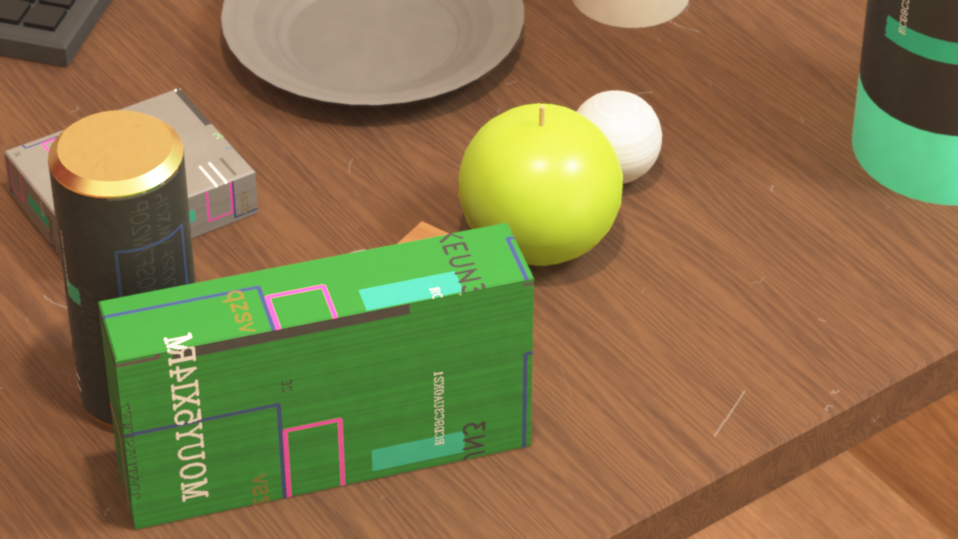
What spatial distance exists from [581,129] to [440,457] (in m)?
0.17

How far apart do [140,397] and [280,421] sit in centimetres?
6.1

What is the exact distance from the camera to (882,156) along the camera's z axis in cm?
125.9

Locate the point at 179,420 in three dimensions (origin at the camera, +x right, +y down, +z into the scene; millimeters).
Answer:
(-117, 59, 1070)

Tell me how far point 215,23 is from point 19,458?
0.31 metres

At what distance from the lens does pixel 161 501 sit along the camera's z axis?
1095mm

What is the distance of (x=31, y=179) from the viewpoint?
1.23 meters

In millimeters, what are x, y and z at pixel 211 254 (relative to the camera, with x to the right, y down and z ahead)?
(-120, -7, 1230)

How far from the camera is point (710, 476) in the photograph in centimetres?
112.5

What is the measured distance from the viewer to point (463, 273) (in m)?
1.08

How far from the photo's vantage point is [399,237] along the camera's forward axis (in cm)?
123.9

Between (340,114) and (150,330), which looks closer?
(150,330)

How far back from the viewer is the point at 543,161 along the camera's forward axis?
1.18m

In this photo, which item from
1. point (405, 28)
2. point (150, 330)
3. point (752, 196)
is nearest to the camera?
point (150, 330)

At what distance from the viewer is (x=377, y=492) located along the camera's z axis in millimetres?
1118

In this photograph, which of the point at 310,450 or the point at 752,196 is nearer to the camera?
the point at 310,450

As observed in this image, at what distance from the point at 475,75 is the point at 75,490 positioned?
305 millimetres
